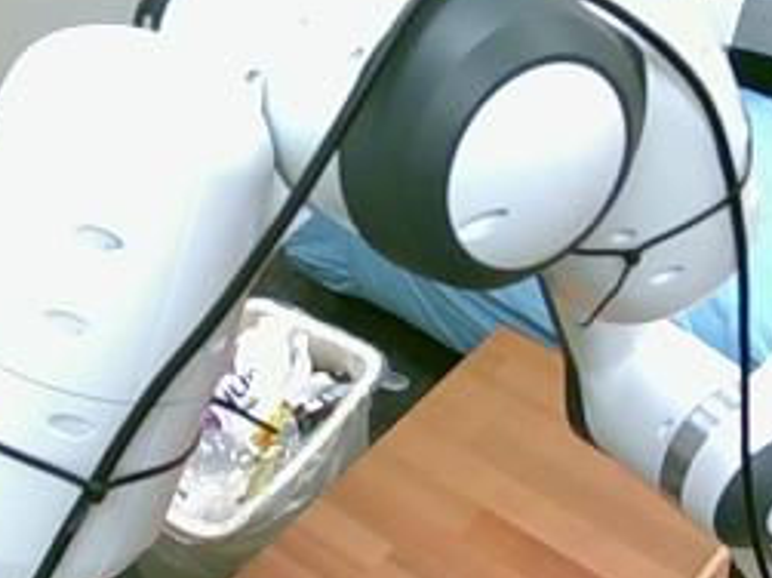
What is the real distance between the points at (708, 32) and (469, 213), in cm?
17.1
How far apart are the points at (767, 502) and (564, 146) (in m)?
0.379
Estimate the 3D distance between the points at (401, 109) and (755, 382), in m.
0.416
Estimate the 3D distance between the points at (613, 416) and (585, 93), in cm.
40.0
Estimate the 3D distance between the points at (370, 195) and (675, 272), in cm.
19.8
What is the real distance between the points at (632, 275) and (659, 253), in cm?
1.7
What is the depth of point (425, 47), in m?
0.369
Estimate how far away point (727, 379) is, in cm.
73.2
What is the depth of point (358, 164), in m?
0.387
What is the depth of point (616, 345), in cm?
74.5
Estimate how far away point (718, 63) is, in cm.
49.4
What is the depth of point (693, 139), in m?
0.494
